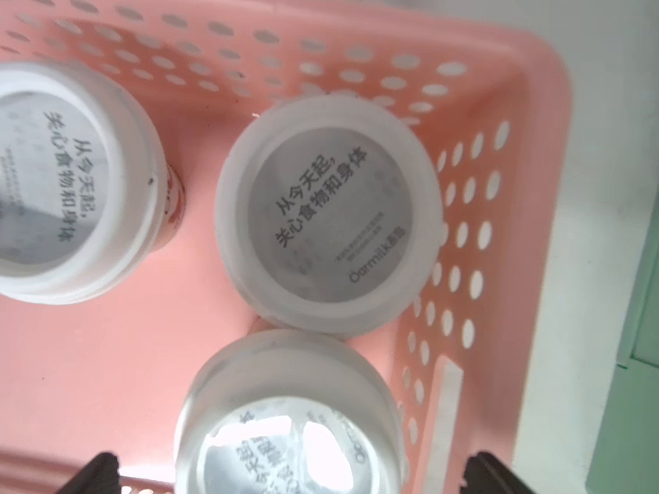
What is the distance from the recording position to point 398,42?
119mm

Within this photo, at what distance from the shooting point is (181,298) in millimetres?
186

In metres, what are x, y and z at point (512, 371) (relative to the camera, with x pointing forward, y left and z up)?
(0.118, -0.052, -0.033)

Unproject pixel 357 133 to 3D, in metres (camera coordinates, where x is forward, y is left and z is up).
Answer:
(0.116, -0.007, 0.031)

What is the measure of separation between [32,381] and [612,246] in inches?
11.57

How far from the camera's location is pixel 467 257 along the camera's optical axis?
141 mm

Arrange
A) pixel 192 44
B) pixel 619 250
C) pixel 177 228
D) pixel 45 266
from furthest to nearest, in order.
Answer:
pixel 619 250, pixel 177 228, pixel 192 44, pixel 45 266

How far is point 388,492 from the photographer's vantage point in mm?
115

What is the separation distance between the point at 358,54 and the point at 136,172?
7.8 centimetres

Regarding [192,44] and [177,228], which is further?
[177,228]

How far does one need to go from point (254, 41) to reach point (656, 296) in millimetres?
207

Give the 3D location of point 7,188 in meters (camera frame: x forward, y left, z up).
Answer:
(0.107, 0.096, 0.016)

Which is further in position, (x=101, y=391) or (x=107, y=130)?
(x=101, y=391)

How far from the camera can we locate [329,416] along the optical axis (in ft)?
0.37

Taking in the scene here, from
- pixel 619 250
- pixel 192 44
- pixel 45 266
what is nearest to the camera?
pixel 45 266

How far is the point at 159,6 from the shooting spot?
0.12 m

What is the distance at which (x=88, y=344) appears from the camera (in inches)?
7.18

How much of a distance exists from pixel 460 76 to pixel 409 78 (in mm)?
16

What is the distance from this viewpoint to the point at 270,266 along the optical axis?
0.375 feet

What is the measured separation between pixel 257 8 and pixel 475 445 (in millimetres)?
134

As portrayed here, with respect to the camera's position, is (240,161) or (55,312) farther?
(55,312)

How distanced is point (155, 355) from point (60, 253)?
9.1 centimetres

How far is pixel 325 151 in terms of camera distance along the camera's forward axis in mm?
116
